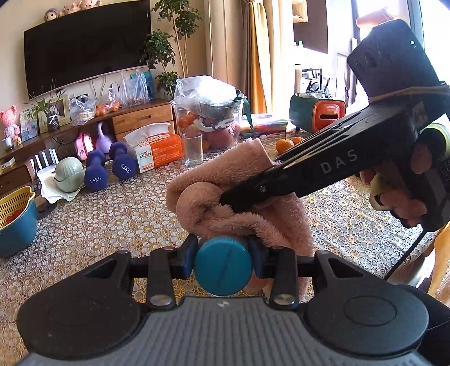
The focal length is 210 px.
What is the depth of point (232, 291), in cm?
11.3
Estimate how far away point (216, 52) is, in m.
1.555
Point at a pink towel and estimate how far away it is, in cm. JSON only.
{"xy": [278, 220], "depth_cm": 14.1}
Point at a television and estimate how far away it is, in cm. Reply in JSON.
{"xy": [85, 45], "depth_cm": 117.3}
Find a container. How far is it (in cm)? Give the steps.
Position in the image: (218, 122)
Opposite edges: (176, 126), (239, 125)
Span in the image = sqrt((239 - 176)**2 + (126 - 125)**2) = 63 px
True span ~ 18.9 cm
Distance from the camera = focal length * true span / span in the image = 210 * 18.9 / 63 = 63.0 cm
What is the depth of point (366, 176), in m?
0.136
